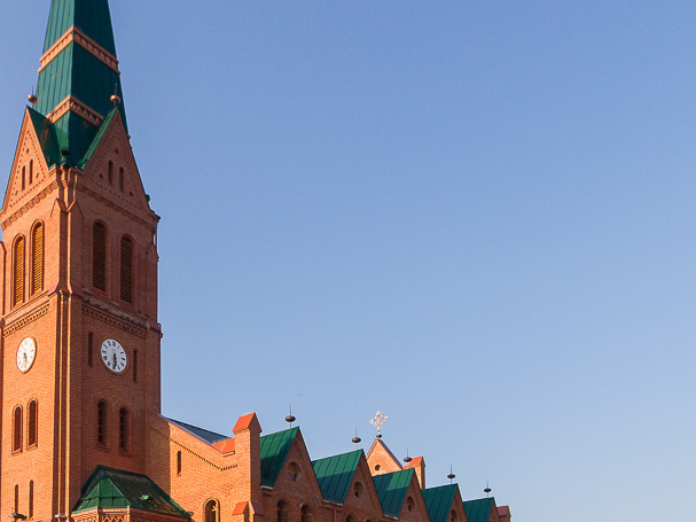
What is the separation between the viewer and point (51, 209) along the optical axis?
46.3 metres

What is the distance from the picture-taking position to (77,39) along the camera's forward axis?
5284cm

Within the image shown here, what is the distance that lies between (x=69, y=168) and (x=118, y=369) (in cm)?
1108

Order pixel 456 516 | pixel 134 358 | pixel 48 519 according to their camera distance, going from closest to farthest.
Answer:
pixel 48 519 < pixel 134 358 < pixel 456 516

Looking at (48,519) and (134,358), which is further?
(134,358)

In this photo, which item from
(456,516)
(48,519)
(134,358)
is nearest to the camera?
(48,519)

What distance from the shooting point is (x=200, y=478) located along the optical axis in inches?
1723

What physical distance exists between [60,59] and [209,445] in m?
25.5

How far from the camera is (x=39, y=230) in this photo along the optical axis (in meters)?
47.6

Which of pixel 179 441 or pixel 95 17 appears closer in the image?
pixel 179 441

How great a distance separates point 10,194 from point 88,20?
1256 cm

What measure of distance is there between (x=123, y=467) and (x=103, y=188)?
15.2 metres

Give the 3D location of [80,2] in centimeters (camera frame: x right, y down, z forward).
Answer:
(-1662, -1609, 5452)

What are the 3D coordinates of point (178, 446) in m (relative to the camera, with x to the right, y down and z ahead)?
(-8.72, 9.54, 45.57)

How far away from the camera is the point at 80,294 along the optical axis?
147 feet

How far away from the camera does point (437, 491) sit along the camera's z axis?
207 ft

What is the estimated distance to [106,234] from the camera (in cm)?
4830

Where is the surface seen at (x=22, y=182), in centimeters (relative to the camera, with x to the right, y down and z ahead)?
(-1857, -446, 4967)

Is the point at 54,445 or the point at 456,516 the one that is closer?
the point at 54,445

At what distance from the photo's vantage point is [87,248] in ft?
152

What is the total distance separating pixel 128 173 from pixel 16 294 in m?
9.43

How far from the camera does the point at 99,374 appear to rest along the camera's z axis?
45.0 metres

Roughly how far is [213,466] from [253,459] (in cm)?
279
